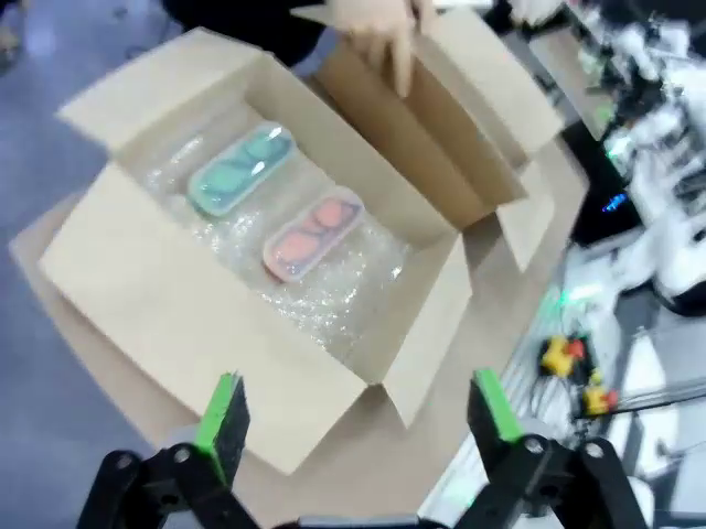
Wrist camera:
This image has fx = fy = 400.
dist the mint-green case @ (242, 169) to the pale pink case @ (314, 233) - 5.1 inches.
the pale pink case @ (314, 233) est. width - 2.5 inches.
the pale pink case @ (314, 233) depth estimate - 21.0 inches.
